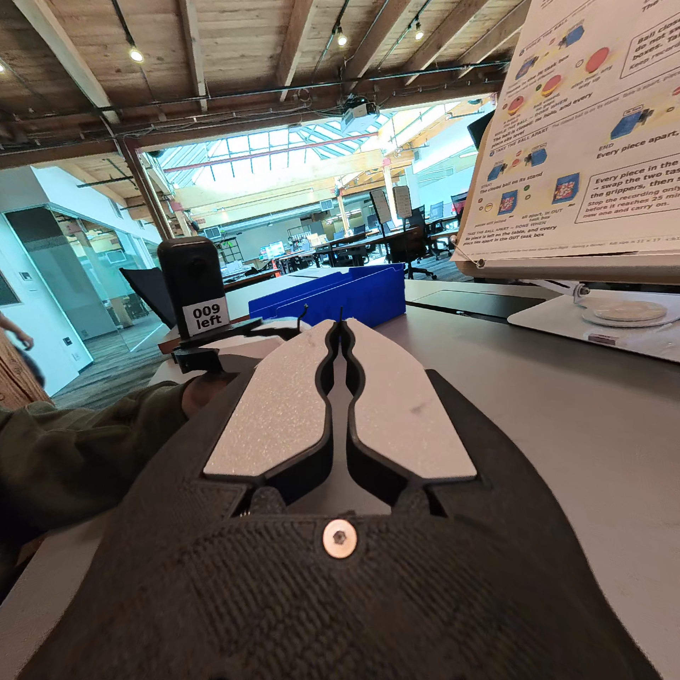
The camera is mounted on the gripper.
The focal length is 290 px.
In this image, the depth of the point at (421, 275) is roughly 173.2 in.
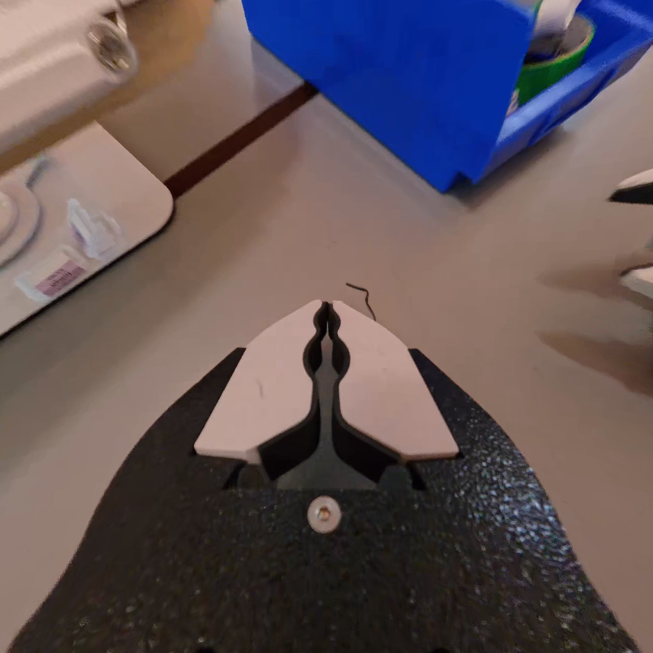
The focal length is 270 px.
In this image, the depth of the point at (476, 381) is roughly 6.5 in.
